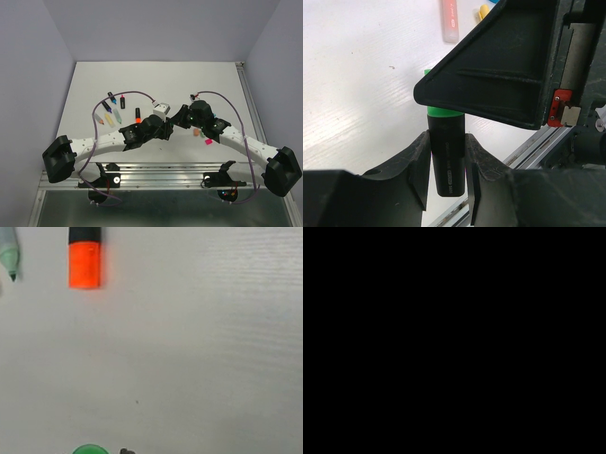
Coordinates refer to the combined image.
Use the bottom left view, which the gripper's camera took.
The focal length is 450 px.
Which is farther out, the spot at column 160, row 229 or the spot at column 36, row 338?
spot at column 36, row 338
Give me the range from the camera to the spot at column 233, row 244. Answer in centimetres. Leave out the unit.
27
depth from camera for the spot at column 171, row 365
Answer in centimetres. Leave out the unit.
30
How far off is the spot at column 178, row 237 from whoever took this picture? Answer in centimetres. Leave out the unit.
30
Looking from the camera, how much further away is the spot at column 54, row 288 than the spot at column 151, row 332? Answer in centimetres. Leave out the unit.
7
